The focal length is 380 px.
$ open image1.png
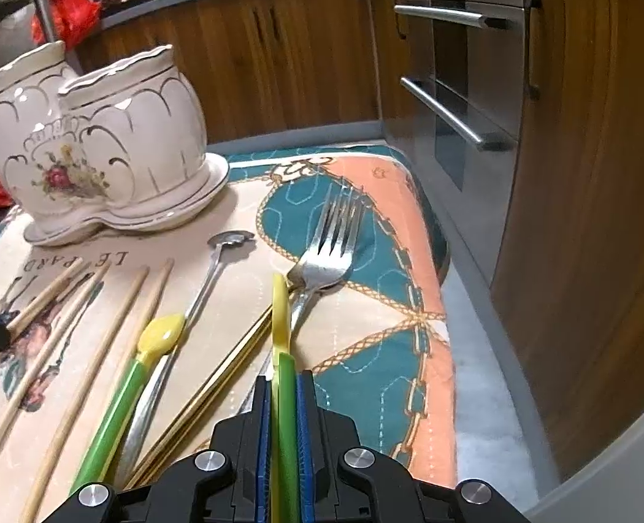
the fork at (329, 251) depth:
0.197 m.
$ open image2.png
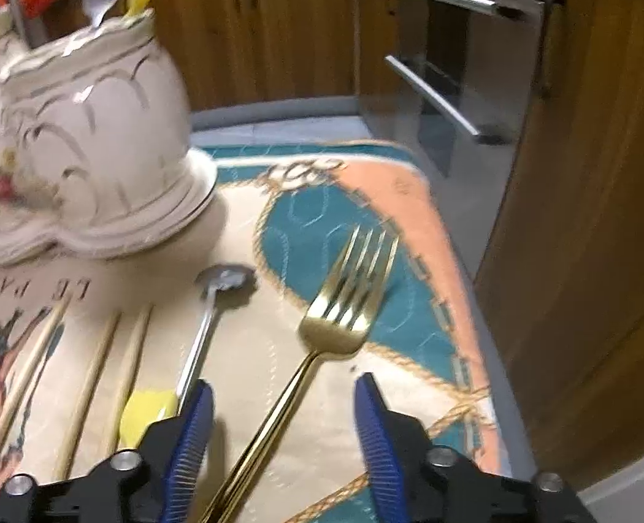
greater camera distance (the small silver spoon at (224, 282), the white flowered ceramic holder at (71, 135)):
The small silver spoon.
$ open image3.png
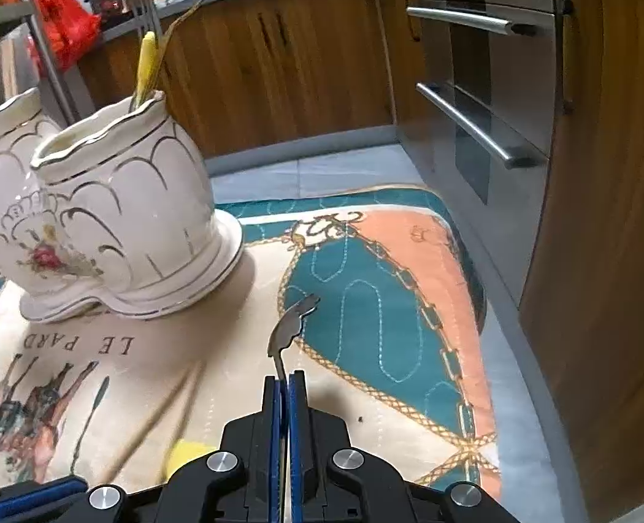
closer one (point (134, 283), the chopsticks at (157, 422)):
The chopsticks at (157, 422).
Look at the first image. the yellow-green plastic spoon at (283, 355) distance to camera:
0.131 m.
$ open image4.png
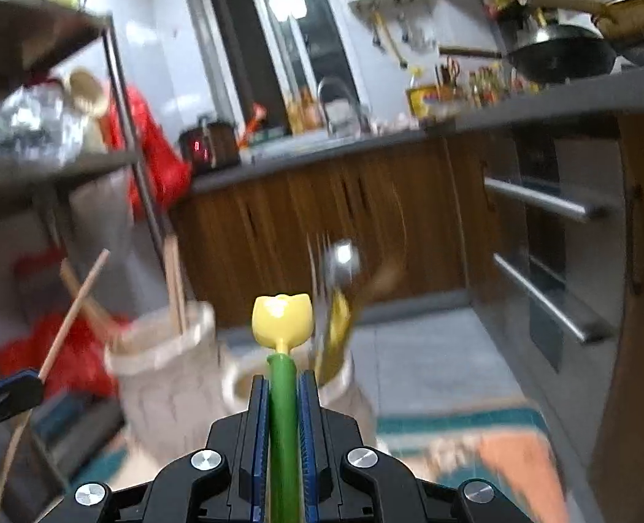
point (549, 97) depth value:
0.486 m.
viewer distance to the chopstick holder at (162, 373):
0.199 m.
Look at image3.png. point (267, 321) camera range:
0.196 m.
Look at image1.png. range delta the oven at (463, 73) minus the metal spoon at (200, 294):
0.450 m.
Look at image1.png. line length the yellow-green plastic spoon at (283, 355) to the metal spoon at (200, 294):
0.076 m.
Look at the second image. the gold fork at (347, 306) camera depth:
0.155 m.
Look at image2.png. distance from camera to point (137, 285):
0.171 m.
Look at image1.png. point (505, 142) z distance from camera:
0.546 m.
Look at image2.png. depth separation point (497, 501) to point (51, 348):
0.080 m.
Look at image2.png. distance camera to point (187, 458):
0.080 m.
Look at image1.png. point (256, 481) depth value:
0.069 m.
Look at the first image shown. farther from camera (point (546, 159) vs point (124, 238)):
Point (546, 159).
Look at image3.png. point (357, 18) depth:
1.197 m.
